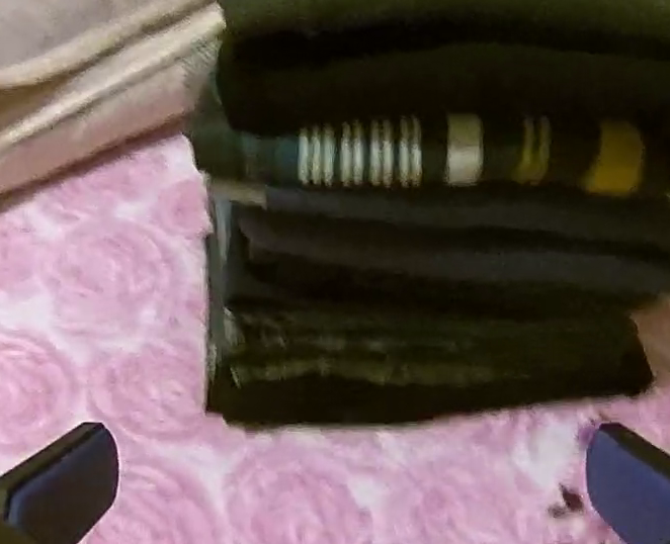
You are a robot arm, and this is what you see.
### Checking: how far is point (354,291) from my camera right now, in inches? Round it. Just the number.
20

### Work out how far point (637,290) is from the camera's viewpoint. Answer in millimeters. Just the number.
513

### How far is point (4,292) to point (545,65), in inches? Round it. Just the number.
20

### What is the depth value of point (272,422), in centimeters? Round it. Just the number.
57

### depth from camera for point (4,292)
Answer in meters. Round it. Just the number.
0.64

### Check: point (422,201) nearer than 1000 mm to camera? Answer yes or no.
Yes

